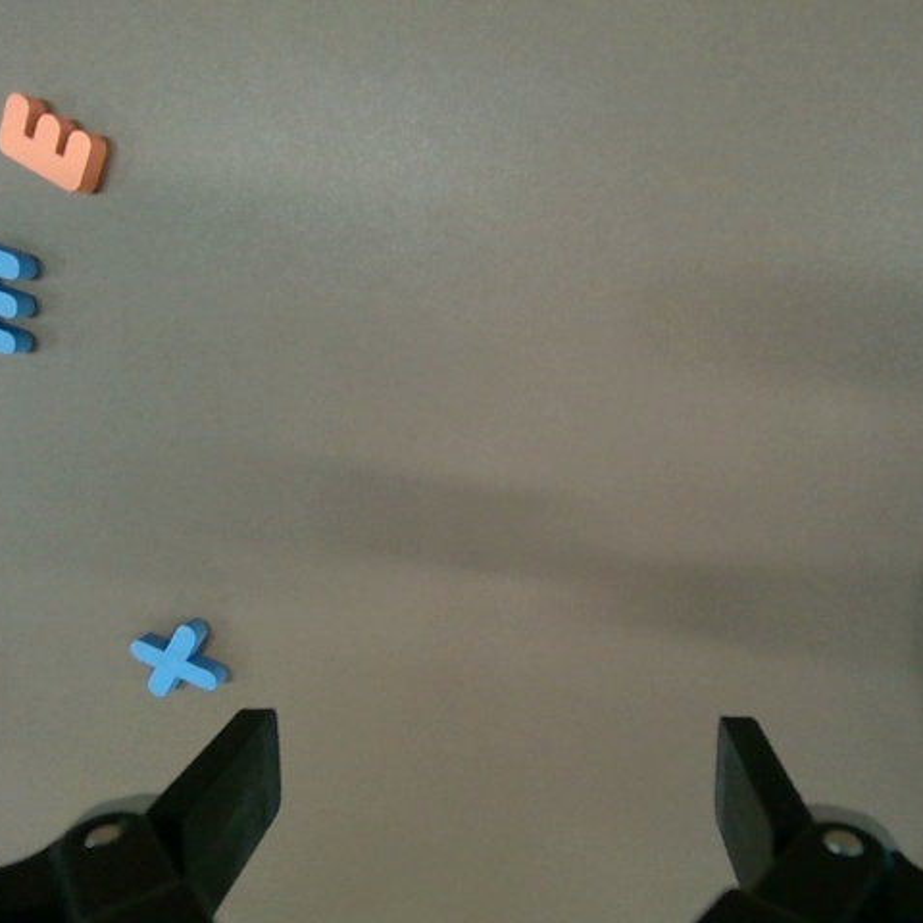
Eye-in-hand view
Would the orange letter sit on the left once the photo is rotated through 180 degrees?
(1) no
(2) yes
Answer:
1
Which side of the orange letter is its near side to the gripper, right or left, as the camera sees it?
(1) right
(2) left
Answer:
1
